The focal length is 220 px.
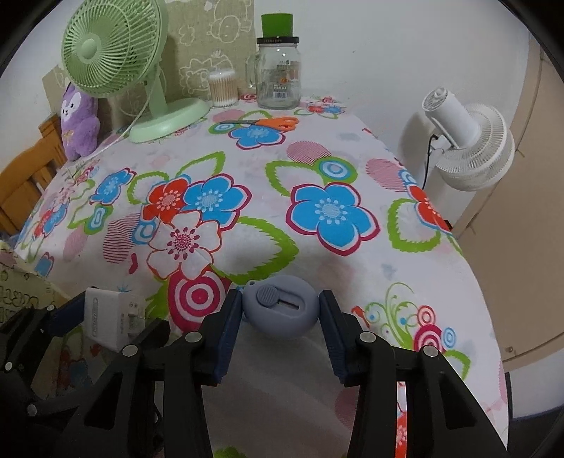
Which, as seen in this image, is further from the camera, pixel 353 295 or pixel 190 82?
pixel 190 82

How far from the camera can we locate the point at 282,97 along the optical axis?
1.027 feet

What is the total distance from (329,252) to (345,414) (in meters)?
0.115

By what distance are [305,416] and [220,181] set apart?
214 millimetres

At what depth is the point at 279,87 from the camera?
0.298 metres

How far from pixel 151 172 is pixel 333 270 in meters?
0.248

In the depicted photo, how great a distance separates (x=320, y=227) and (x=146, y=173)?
0.230m

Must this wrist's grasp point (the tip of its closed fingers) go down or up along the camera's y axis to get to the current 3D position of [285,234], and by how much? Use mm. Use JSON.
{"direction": "up", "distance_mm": 42}

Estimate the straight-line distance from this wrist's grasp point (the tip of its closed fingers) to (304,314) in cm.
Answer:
2.3

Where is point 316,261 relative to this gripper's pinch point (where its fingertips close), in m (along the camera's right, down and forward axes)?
(0.025, -0.022, 0.026)

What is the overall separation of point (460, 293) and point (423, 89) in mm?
615

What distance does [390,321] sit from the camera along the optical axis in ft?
0.413

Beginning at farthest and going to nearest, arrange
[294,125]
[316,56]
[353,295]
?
[316,56], [294,125], [353,295]

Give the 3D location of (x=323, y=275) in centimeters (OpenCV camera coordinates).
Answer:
(3.0, 2.4, 14.9)

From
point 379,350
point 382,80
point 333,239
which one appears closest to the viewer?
point 379,350

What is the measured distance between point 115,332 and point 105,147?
436mm

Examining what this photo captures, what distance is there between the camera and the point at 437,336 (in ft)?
0.375

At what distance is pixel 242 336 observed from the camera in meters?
0.125

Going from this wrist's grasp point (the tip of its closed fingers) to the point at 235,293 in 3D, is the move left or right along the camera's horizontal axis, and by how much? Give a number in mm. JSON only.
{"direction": "left", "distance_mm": 25}

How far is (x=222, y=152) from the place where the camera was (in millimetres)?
248

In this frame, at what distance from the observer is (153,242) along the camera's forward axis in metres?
0.169

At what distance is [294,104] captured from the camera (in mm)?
334

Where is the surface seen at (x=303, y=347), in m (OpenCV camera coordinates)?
(0.014, 0.064, 0.120)

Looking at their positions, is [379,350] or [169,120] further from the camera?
[169,120]

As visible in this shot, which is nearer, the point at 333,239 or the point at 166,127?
the point at 333,239

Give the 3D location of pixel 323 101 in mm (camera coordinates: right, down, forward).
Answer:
(87, -283, 367)

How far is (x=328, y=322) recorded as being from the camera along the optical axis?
9.5 cm
